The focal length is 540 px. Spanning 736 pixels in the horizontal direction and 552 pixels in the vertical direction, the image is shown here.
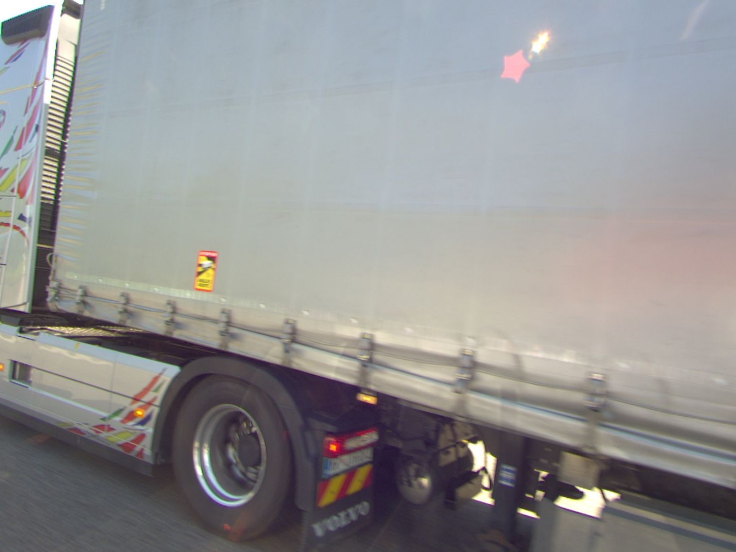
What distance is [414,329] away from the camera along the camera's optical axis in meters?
2.60

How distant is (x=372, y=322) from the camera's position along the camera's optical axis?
273 centimetres

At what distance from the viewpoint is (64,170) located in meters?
4.50

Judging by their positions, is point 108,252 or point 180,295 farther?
point 108,252

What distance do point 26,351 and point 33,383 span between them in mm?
261

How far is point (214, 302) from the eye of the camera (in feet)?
11.0

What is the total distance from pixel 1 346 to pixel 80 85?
7.40 ft

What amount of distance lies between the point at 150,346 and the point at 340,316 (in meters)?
2.50

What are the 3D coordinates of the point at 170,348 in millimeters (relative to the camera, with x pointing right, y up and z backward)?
(-1754, -619, -4763)

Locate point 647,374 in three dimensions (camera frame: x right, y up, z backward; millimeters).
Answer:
(1059, -361, -2041)

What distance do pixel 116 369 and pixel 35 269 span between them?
139 centimetres

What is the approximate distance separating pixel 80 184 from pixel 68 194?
0.50 ft

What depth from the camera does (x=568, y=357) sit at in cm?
217

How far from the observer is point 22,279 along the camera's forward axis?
4.63 meters

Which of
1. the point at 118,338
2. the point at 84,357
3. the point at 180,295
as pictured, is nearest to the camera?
the point at 180,295

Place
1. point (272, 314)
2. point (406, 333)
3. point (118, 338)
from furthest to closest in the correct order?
point (118, 338) → point (272, 314) → point (406, 333)

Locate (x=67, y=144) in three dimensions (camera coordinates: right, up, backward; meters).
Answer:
(-2.49, 1.04, -4.53)

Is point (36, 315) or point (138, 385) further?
point (36, 315)

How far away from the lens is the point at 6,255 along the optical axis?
4727 mm

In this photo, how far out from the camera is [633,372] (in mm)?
2068

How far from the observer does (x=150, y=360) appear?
12.9 feet

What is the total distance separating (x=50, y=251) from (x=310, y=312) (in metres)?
2.76

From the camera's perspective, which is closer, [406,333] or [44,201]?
[406,333]
